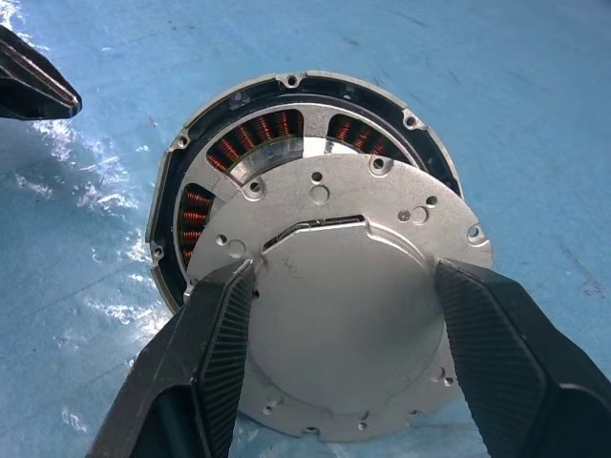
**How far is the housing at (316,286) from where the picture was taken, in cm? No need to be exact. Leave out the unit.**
10

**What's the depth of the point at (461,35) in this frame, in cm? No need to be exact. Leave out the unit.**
27

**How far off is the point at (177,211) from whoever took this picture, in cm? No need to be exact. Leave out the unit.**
12

